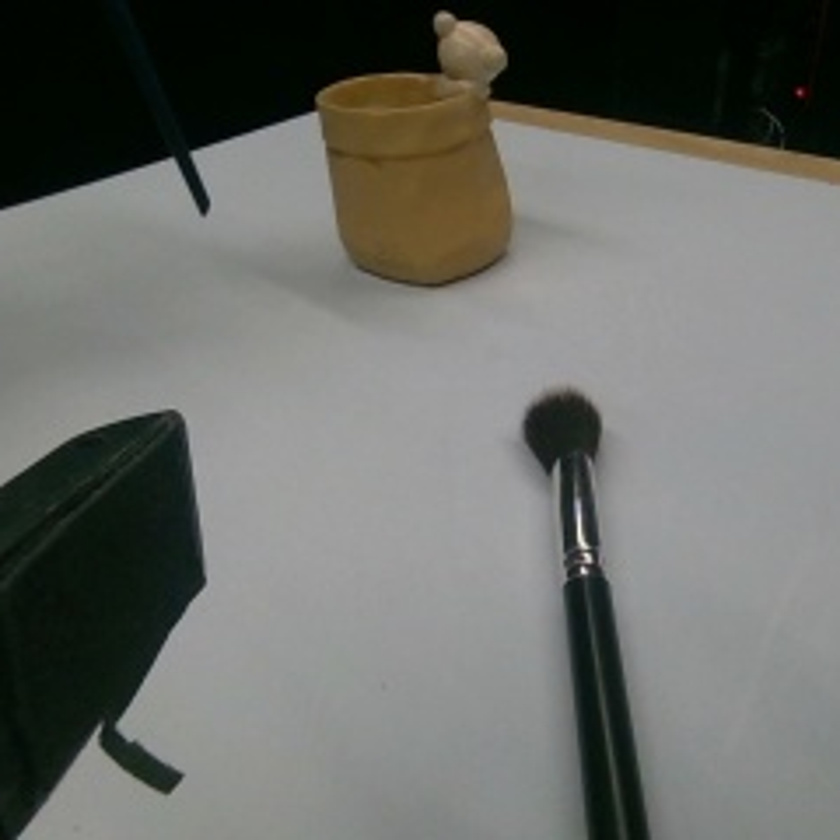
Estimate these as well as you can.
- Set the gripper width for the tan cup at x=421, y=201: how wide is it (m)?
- 0.073 m
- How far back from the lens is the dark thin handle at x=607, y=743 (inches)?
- 6.0 in
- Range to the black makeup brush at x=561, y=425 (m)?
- 0.231 m
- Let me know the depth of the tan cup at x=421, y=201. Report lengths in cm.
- 32.6 cm
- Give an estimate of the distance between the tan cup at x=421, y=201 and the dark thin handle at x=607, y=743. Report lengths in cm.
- 24.1 cm
